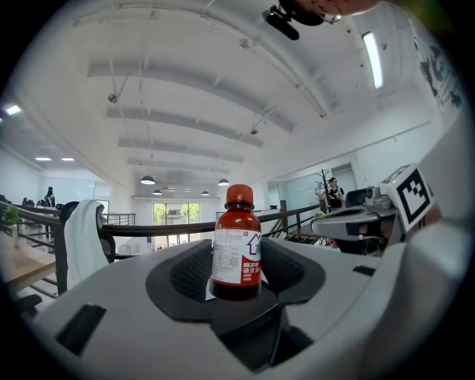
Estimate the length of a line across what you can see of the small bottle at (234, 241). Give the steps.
Actual span ≈ 3.8 cm
Endpoints: (214, 241), (260, 243)
Span in pixels = √((260 − 214)² + (243 − 241)²) = 46 px
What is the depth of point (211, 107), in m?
2.62
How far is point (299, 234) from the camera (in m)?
1.31
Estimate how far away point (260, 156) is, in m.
4.95
